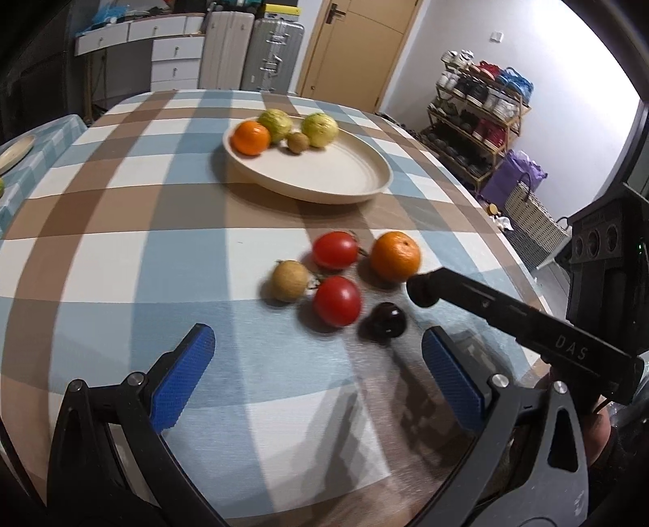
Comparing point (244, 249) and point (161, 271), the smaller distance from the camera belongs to point (161, 271).
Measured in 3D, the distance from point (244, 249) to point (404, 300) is 13.2 cm.
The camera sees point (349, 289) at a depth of 15.2 cm.
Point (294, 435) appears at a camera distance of 10.8 cm.
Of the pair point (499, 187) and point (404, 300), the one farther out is point (499, 187).
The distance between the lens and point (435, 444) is 11.6 cm.
